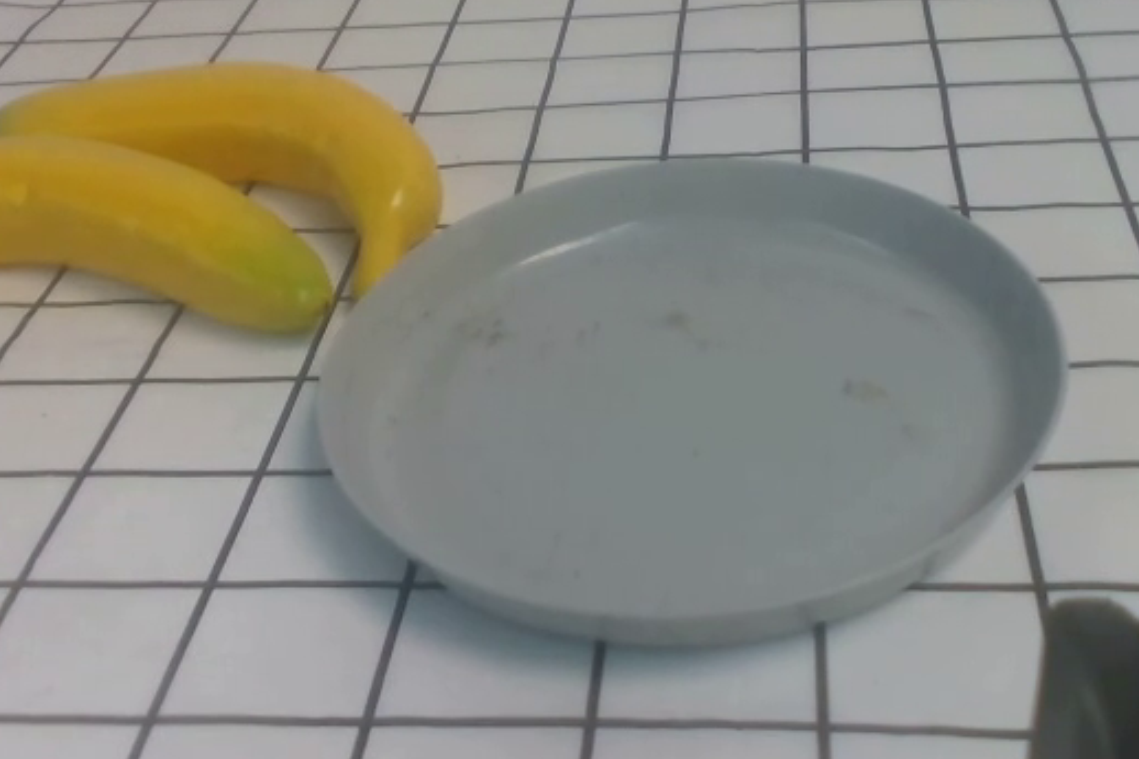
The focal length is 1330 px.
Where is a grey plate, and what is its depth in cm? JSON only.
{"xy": [667, 403], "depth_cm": 35.4}
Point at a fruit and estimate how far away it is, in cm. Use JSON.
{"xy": [275, 124], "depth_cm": 43.0}
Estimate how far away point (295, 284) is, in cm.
37.5
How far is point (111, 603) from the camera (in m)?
0.319
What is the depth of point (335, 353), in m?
0.355
